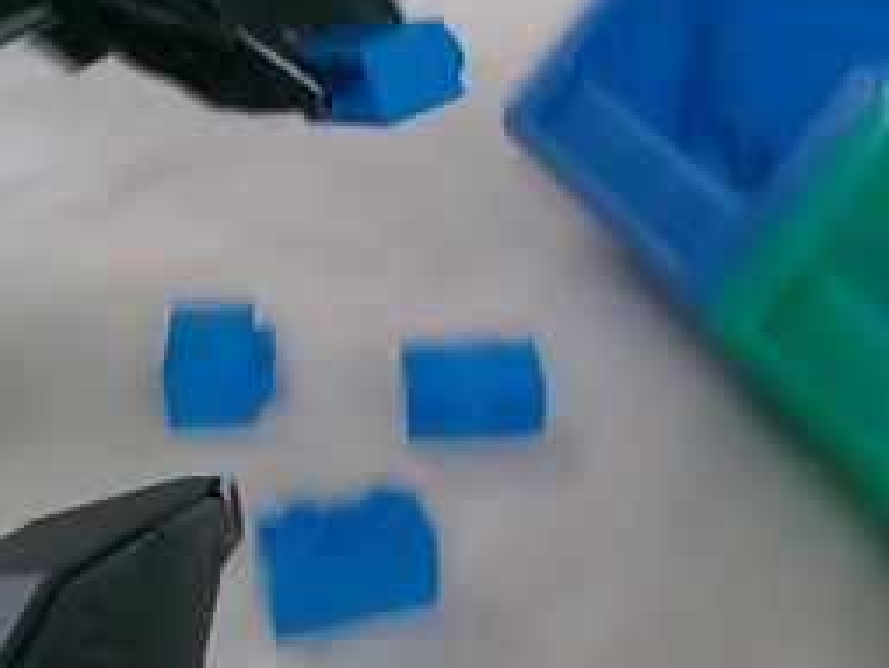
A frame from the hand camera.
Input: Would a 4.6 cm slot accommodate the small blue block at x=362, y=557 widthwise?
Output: yep
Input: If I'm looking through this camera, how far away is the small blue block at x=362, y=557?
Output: 25.1 cm
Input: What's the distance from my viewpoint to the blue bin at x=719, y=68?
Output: 40.6 cm
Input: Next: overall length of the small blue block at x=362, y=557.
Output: 3.0 cm
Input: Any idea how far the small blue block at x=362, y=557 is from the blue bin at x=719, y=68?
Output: 21.4 cm
